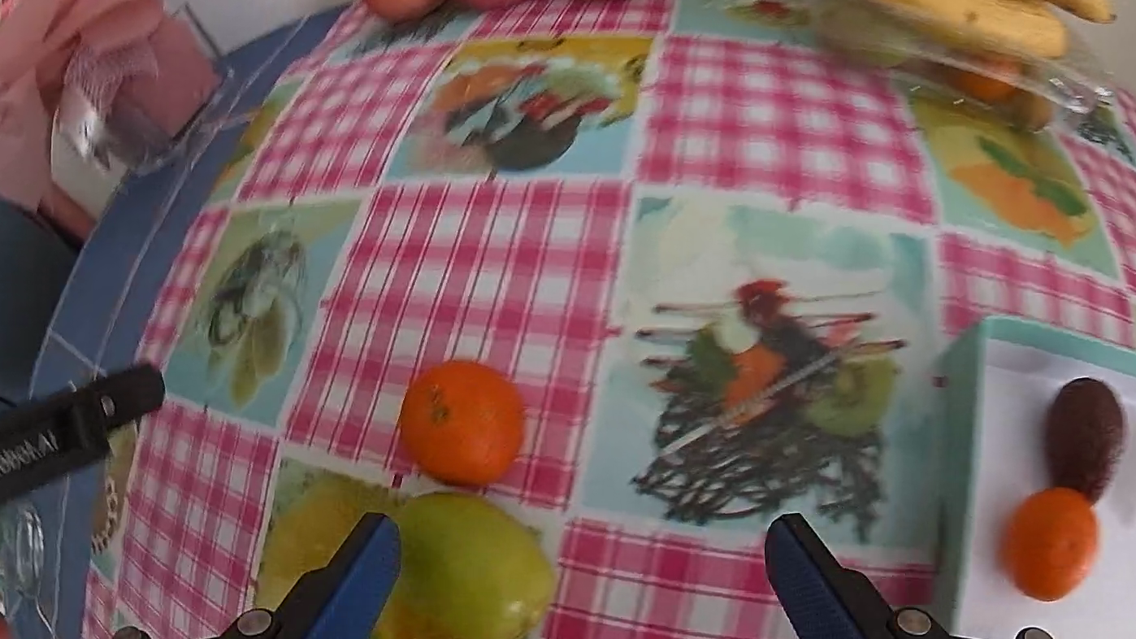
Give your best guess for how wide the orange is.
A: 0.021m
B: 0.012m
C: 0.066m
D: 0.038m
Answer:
D
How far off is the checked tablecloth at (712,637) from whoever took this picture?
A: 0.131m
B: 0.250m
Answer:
A
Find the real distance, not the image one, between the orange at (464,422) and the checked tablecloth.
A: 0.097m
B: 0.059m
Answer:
A
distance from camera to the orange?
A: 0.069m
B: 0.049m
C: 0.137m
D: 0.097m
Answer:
C
